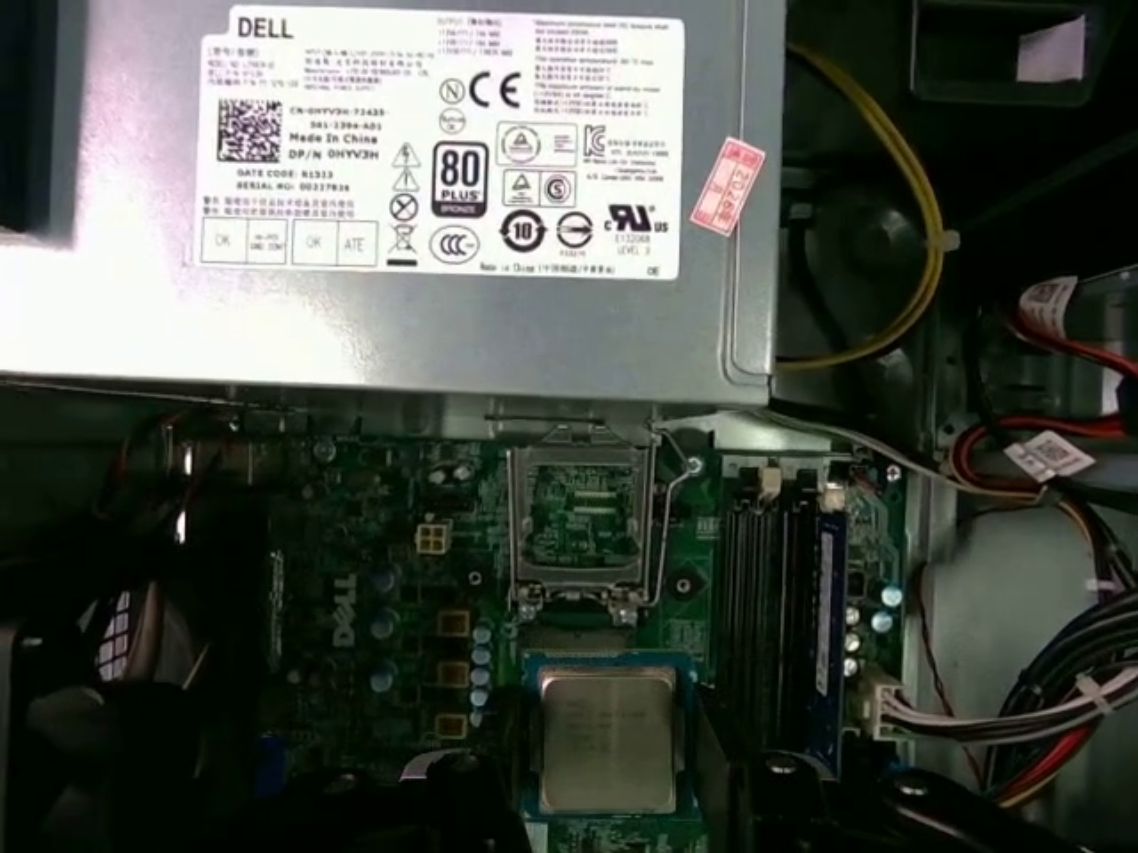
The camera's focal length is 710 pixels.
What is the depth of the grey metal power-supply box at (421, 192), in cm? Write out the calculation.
Physical size ≈ 11.2 cm
Edge pixels: (77, 182), (777, 204)
Apparent size = √((777 - 77)² + (204 - 182)²) = 700 px
Distance from the camera = focal length · physical size / apparent size = 710 · 11.2 / 700 = 11.4 cm
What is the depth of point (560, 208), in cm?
11.2
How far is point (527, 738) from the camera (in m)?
0.15
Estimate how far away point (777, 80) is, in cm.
11.3
